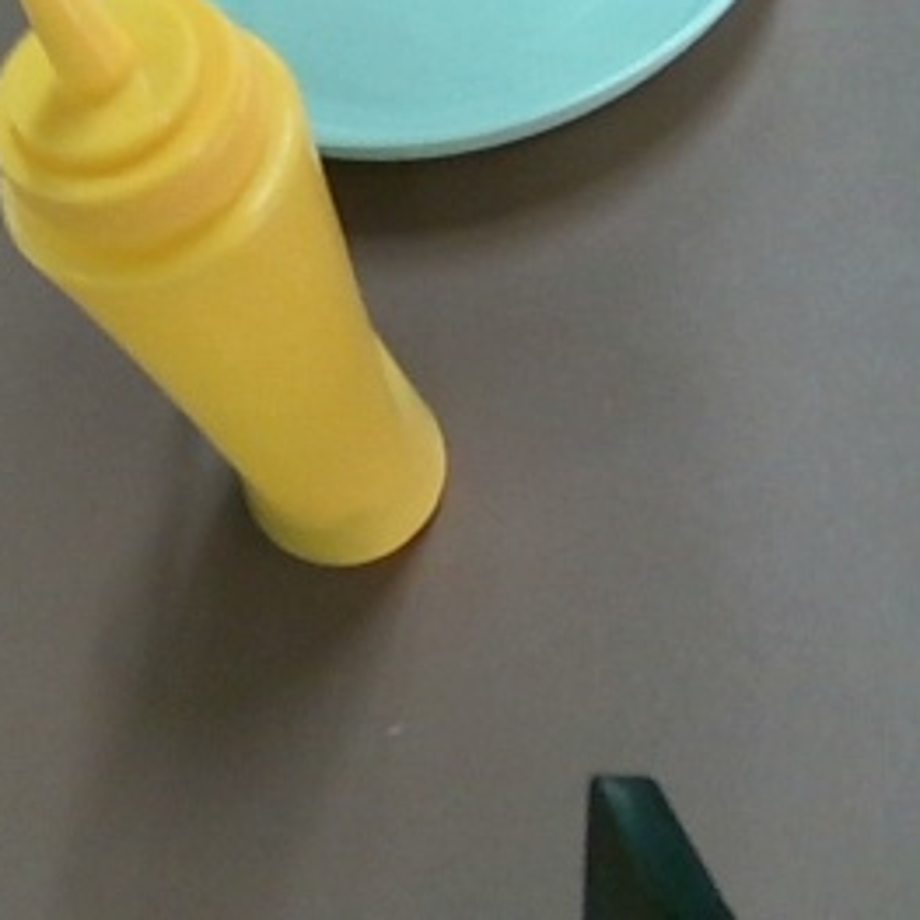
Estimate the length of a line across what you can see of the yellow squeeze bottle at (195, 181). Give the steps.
True span ≈ 4.5 cm
Edge pixels: (21, 253), (309, 135)
Span in the image = √((309 − 21)² + (253 − 135)²) = 311 px
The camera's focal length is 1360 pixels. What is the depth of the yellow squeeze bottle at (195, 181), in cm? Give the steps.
Distance = focal length × true span ÷ span in the image = 1360 × 4.5 ÷ 311 = 19.7 cm
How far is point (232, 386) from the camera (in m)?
0.222
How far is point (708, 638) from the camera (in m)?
0.274
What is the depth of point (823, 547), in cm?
27.8
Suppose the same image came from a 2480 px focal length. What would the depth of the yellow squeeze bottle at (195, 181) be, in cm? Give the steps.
Distance = focal length × true span ÷ span in the image = 2480 × 4.5 ÷ 311 = 35.9 cm
